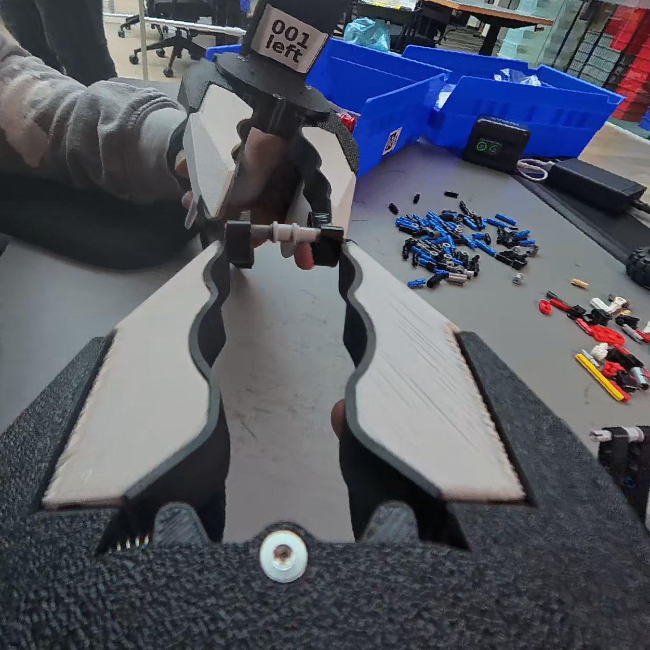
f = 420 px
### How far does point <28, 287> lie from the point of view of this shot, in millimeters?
I'd estimate 268 millimeters.

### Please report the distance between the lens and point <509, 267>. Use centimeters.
About 41.4 centimeters from the camera.

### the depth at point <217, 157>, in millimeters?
Maybe 160 millimeters.

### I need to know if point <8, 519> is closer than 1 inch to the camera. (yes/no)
no

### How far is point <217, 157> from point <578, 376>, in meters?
Somewhere around 0.291 meters.

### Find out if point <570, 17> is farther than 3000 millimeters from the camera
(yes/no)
yes

